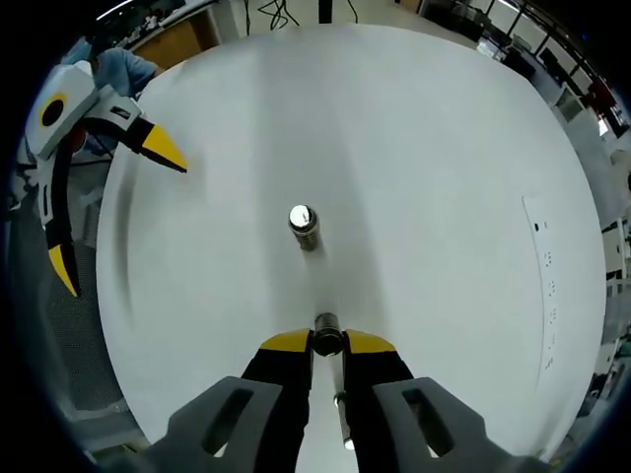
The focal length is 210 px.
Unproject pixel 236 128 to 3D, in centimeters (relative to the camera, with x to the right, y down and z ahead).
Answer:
(-9.1, -11.7, 18.1)

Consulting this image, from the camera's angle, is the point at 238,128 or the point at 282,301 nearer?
the point at 282,301

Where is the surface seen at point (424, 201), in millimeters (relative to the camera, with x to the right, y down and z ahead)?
(88, -35, 166)

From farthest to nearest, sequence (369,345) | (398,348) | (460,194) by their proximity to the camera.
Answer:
(460,194)
(398,348)
(369,345)

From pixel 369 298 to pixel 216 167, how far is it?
178 mm

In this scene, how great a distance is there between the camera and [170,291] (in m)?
0.146

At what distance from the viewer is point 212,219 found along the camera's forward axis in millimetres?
160

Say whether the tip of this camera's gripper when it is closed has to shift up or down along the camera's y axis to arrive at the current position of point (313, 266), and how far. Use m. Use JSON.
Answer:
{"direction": "up", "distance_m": 0.043}

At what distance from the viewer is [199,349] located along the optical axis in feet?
0.450

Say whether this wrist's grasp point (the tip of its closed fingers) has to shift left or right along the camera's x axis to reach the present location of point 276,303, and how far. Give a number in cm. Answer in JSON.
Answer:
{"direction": "left", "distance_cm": 3.9}

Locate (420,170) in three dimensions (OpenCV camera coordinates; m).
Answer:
(0.090, -0.066, 0.172)

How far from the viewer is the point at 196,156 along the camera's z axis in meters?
0.174

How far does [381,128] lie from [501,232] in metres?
0.168

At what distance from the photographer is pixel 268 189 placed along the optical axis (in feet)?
0.544

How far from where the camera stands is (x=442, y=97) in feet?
0.658

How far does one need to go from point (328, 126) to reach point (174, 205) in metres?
0.169

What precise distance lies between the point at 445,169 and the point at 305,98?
0.544 feet

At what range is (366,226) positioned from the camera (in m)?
0.161

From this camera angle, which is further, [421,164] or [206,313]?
[421,164]

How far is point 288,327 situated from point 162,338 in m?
0.129

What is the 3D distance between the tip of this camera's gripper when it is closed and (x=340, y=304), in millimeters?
28

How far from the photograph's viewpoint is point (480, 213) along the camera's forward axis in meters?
0.166

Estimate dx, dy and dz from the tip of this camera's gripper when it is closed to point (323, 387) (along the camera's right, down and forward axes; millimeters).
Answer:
(-4, 52, 9)

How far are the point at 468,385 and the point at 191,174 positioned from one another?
1.135 feet

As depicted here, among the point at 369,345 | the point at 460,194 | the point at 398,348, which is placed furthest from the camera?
the point at 460,194

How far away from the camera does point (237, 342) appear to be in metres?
0.140

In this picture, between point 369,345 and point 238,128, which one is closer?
point 369,345
